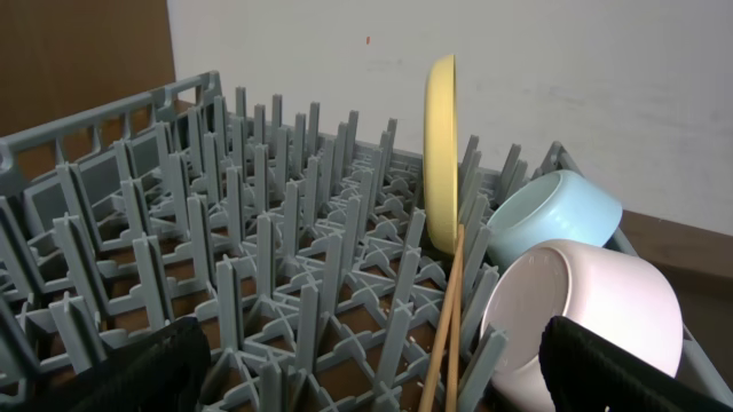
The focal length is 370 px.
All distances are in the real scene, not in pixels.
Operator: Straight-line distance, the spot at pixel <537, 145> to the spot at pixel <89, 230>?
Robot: 570 mm.
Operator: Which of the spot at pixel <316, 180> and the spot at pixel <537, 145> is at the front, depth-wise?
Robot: The spot at pixel <316, 180>.
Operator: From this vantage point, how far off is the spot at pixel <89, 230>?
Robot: 321 mm.
